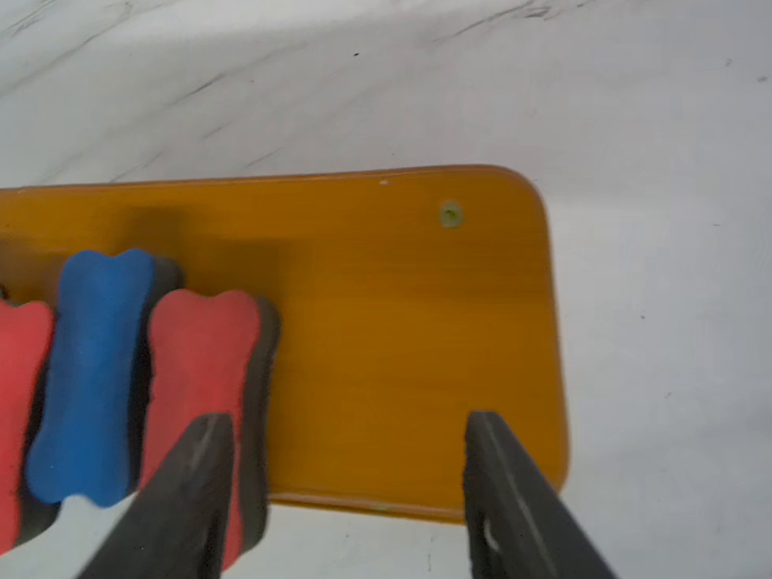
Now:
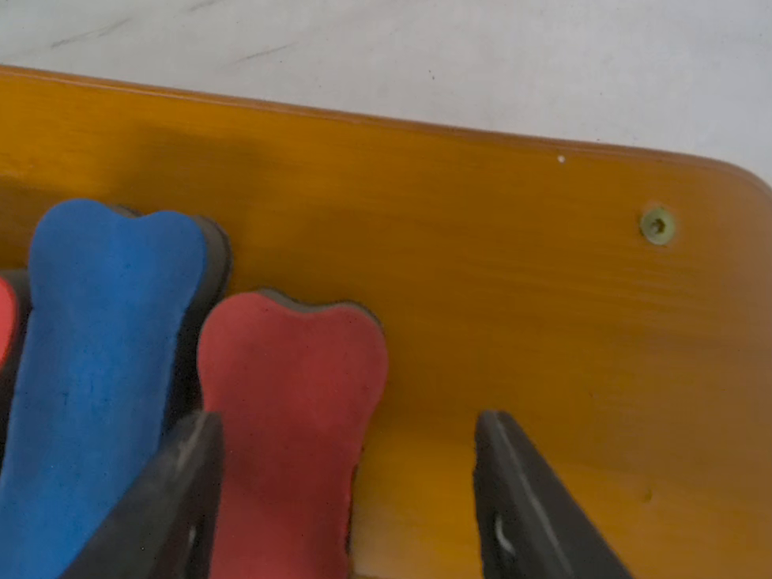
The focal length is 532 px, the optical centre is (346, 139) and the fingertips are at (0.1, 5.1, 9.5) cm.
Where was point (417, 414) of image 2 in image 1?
[304, 367]
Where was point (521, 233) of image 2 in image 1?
[361, 235]
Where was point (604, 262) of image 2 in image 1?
[416, 245]
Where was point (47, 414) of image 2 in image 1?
[68, 379]
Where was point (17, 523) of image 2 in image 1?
[53, 448]
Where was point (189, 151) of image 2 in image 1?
[157, 218]
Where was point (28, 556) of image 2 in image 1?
[59, 469]
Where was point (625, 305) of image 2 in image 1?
[432, 273]
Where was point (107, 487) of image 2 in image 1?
[102, 418]
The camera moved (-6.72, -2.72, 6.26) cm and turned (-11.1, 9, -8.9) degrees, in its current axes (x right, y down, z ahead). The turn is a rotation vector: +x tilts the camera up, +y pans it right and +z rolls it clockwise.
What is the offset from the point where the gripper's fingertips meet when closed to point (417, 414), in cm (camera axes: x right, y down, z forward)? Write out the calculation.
Same point in image 1: (304, 367)
Lens distortion: small
Corrected for the turn = (304, 367) rotated by (11.1, -9, 8.9) degrees = (197, 243)
Parallax in x = 197 − 417 = -220 px
Pixels from centre = 197 − 346 = -149 px
Depth = (focal length × move right − pixels from centre × move ahead) ÷ parallax = (532 × (-6.72) − (-149) × 6.26) ÷ (-220) = (-3575.04 − (-932.74)) ÷ (-220) = -2642.3 ÷ (-220) = 12.0 cm
Right of the camera ≈ 1.6 cm
Down from the camera ≈ 5.8 cm
From the fingertips = (right, down, depth) − fingertips = (1.6, 5.8, 12.0) − (0.1, 5.1, 9.5) = (1.5, 0.7, 2.5) cm
If I closed now, would that point be between the fingertips? no
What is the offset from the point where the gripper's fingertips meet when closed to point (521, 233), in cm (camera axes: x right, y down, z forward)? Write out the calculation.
Same point in image 1: (361, 235)
Lens distortion: small
Corrected for the turn = (361, 235) rotated by (11.1, -9, 8.9) degrees = (271, 126)
Parallax in x = 271 − 521 = -250 px
Pixels from centre = 271 − 346 = -75 px
Depth = (focal length × move right − pixels from centre × move ahead) ÷ parallax = (532 × (-6.72) − (-75) × 6.26) ÷ (-250) = (-3575.04 − (-469.5)) ÷ (-250) = -3105.54 ÷ (-250) = 12.4 cm
Right of the camera ≈ 4.1 cm
Down from the camera ≈ 2.0 cm
From the fingertips = (right, down, depth) − fingertips = (4.1, 2.0, 12.4) − (0.1, 5.1, 9.5) = (4.0, -3.1, 2.9) cm
If I closed now, would that point be between the fingertips? no
